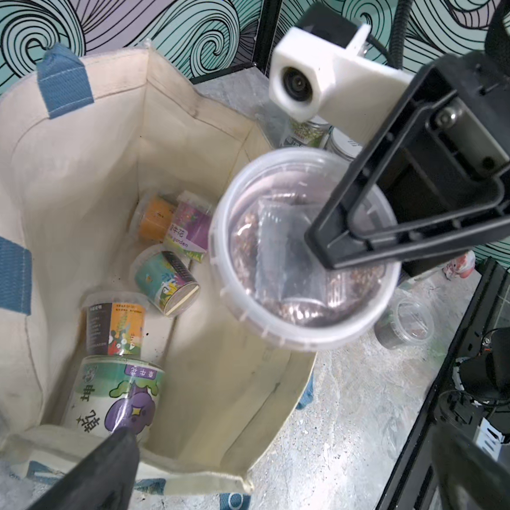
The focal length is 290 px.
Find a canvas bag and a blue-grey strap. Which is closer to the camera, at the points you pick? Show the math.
Canvas bag: pixel (104, 124), depth ≈ 26.9 cm
Blue-grey strap: pixel (60, 70), depth ≈ 21.5 cm
Depths: 21.5 < 26.9
Closer: blue-grey strap
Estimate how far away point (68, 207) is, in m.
0.29
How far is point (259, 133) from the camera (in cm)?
28.4
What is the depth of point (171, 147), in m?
0.32
